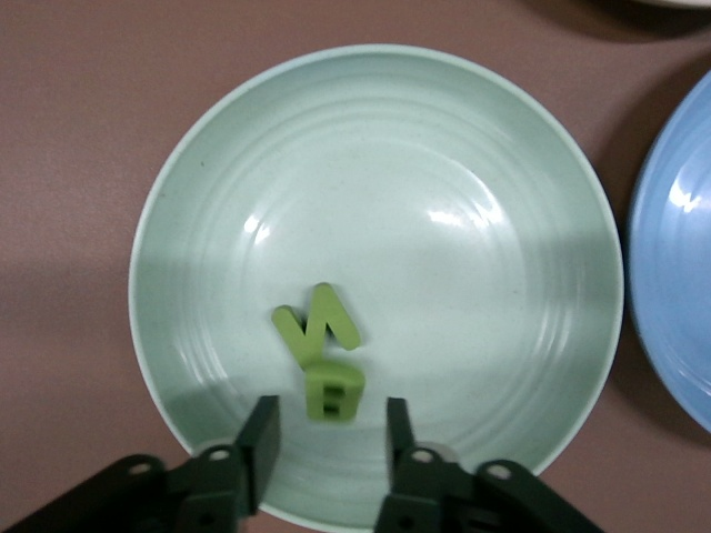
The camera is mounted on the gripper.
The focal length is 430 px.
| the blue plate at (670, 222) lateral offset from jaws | 0.152 m to the right |
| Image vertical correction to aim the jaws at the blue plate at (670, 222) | up |
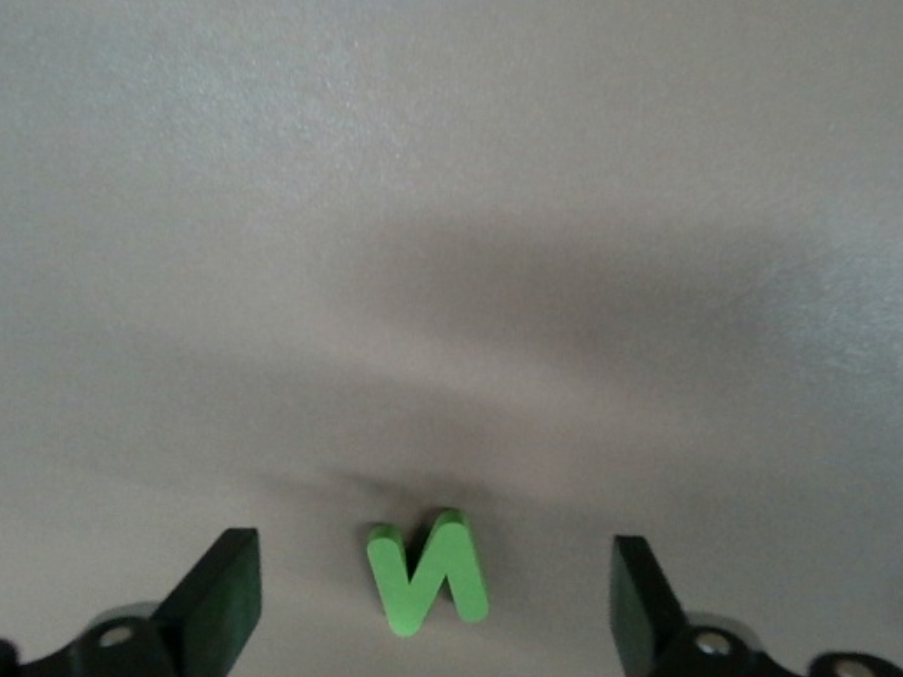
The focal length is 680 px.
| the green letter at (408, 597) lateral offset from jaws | 0.010 m to the left |
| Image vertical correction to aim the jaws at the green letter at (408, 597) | down |
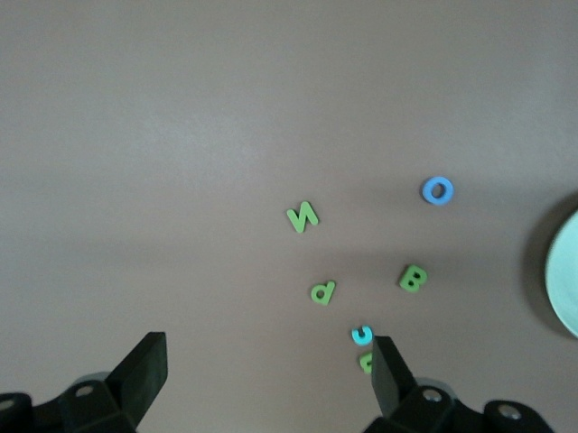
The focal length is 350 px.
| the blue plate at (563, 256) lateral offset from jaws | 0.330 m to the right |
